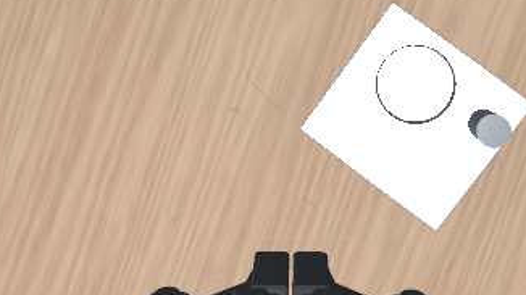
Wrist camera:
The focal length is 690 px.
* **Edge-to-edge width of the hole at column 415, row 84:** 3 cm
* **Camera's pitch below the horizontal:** 77 degrees
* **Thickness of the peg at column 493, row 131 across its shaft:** 1 cm
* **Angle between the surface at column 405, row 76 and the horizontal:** 0 degrees
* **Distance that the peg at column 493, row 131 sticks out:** 3 cm
